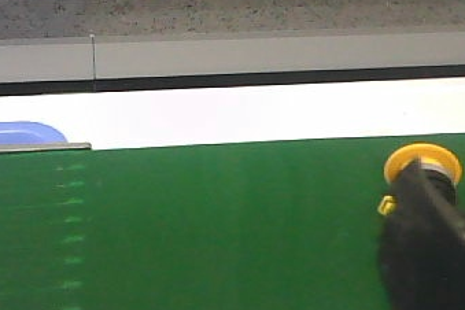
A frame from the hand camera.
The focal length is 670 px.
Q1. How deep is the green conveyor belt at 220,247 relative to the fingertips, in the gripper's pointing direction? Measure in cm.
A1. 20 centimeters.

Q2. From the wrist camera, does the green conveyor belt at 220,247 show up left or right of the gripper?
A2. Right.

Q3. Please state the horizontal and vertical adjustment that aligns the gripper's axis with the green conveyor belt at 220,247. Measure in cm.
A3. Right by 3 centimeters, then down by 12 centimeters.

